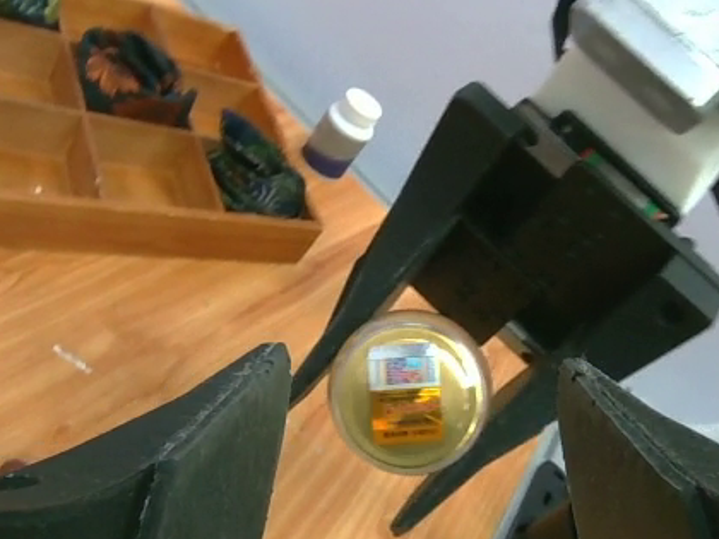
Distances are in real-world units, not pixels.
Q1. What's the as-the-crow-flies distance from the spot at pixel (606, 98) to the spot at pixel (457, 495)?
A1. Around 0.397 m.

Q2. Can you tell how far the spot at pixel (570, 148) is from the camera?
A2. Around 0.203 m.

Q3. Which of the two, the spot at pixel (457, 495) or the spot at pixel (408, 349), is further from the camera?
A3. The spot at pixel (457, 495).

Q4. Let me know the depth of the spot at pixel (423, 408).
A4. Around 0.171 m.

Q5. How far does the spot at pixel (370, 452) lie from the point of view of this shot?
A5. Around 0.173 m.

